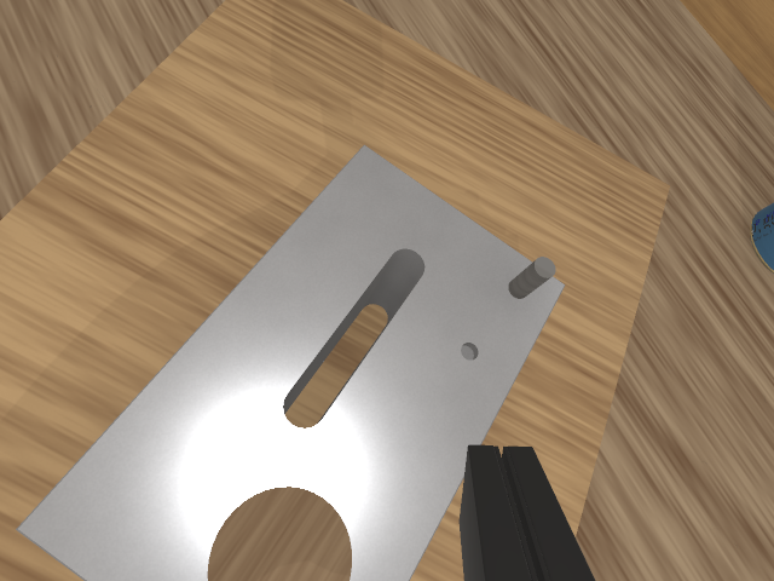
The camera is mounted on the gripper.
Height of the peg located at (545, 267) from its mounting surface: 0.020 metres
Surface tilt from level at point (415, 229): 0°
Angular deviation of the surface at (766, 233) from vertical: 0°
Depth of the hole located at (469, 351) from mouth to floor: 0.004 metres
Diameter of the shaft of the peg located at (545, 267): 0.008 metres
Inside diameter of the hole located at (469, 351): 0.006 metres
